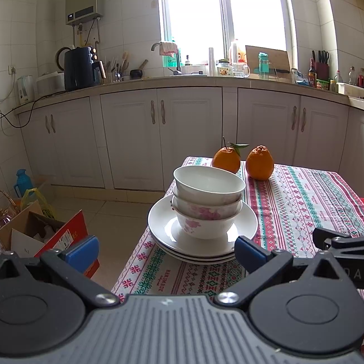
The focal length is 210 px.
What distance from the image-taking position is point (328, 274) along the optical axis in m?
0.066

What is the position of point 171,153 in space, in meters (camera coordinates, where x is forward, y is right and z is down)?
(1.277, -0.062, -0.175)

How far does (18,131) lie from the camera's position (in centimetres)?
130.3

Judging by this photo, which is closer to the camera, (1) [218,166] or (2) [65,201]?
(1) [218,166]

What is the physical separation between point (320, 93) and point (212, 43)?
96.4cm

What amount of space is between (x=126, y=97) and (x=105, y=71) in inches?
21.76

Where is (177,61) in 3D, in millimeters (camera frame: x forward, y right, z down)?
(1337, -22, -873)

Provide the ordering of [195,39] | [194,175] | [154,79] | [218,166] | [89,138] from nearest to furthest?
1. [194,175]
2. [218,166]
3. [154,79]
4. [89,138]
5. [195,39]

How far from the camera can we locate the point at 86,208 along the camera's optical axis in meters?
1.427

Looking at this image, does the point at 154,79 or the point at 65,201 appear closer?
the point at 154,79

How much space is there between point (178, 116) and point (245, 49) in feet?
2.690

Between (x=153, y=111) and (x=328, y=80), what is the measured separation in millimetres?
1342

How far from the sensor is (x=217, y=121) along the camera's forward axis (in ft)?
3.759

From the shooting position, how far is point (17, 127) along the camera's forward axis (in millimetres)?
1285

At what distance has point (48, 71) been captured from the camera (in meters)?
1.424

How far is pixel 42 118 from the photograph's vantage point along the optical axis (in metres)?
1.270

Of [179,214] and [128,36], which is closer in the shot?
[179,214]

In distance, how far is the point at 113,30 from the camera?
133.7 centimetres

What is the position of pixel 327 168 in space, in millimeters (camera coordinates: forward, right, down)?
(1132, 966, -94)

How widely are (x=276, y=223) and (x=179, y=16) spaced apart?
1.762m

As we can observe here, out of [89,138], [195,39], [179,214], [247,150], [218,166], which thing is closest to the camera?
[179,214]

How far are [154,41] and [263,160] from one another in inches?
56.07

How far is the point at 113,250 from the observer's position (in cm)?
107.9
